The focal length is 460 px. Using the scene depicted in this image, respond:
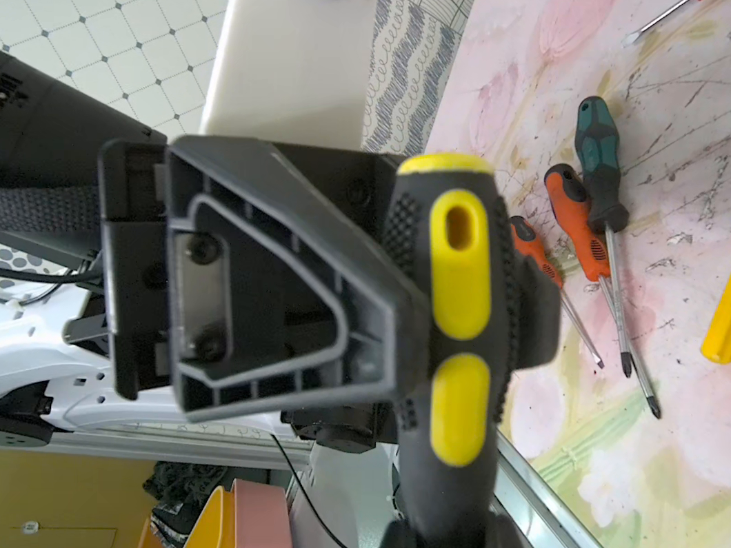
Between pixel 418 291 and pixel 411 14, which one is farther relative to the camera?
pixel 411 14

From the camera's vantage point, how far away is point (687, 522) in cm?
23.1

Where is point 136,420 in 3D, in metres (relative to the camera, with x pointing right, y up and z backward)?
(-0.190, -0.118, -0.435)

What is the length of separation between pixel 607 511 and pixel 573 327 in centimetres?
12.4

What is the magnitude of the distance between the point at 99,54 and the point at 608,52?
0.569 m

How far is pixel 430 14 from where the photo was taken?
68.5cm

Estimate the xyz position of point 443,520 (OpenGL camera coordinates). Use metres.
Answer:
(0.014, -0.041, -0.082)

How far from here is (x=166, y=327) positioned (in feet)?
0.471

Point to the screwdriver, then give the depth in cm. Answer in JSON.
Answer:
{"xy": [458, 303], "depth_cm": 7.4}

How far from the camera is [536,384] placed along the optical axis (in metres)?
0.363

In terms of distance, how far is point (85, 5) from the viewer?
592mm

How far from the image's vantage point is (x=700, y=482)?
23.0 centimetres

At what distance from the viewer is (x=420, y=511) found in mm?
84

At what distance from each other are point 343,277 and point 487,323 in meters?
0.025

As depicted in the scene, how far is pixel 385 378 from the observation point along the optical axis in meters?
0.072

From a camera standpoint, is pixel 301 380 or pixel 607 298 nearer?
pixel 301 380

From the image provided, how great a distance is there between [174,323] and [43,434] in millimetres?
389

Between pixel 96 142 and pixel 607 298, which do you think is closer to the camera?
pixel 96 142
